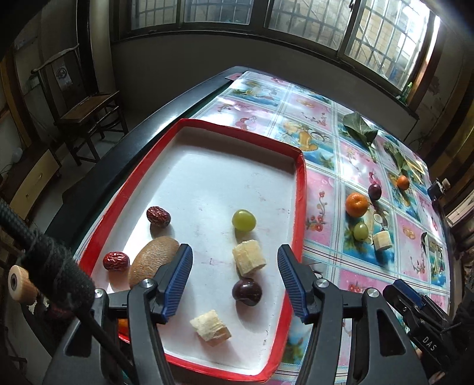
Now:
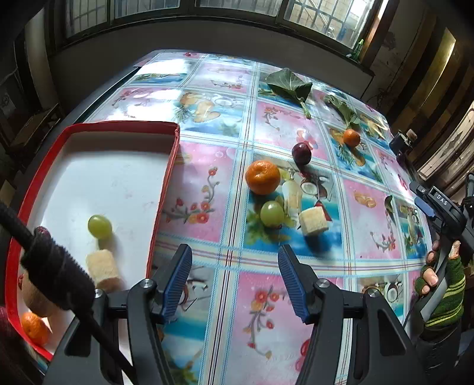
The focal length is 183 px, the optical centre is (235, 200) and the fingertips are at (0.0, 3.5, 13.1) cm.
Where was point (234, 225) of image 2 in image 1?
[338, 235]
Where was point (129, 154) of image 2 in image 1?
[253, 163]
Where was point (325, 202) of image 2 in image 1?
[386, 229]
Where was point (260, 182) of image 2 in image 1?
[358, 208]
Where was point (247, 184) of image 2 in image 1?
[345, 208]
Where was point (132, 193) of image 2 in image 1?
[265, 198]
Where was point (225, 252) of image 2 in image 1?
[332, 254]
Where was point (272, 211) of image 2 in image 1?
[363, 229]
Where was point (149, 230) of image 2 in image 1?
[284, 231]
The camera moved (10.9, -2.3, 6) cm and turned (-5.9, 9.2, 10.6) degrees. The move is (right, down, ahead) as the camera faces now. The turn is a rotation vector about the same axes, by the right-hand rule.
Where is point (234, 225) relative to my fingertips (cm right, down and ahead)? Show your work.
Match in image 1: (338, 235)
Lens distortion: too large to triangulate
Estimated depth ≈ 18.1 cm
Right of the camera = (x - centre x) · depth / focal length = (234 - 235) · 18.1 / 183 = -0.1 cm
Down from the camera = (y - centre y) · depth / focal length = (225 - 200) · 18.1 / 183 = 2.5 cm
From the fingertips = (right, down, depth) - fingertips = (-0.1, 2.5, 18.1) - (0.0, 3.5, 13.1) = (-0.1, -1.0, 5.0) cm
Would closing now pinch that exact spot? no
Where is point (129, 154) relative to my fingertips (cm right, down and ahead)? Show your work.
Match in image 1: (253, 163)
Lens distortion: too large to triangulate
Estimated depth ≈ 19.9 cm
Right of the camera ≈ -13.3 cm
Down from the camera ≈ -5.9 cm
From the fingertips = (right, down, depth) - fingertips = (-13.3, -5.9, 19.9) - (0.0, 3.5, 13.1) = (-13.3, -9.4, 6.8) cm
Would closing now pinch that exact spot? no
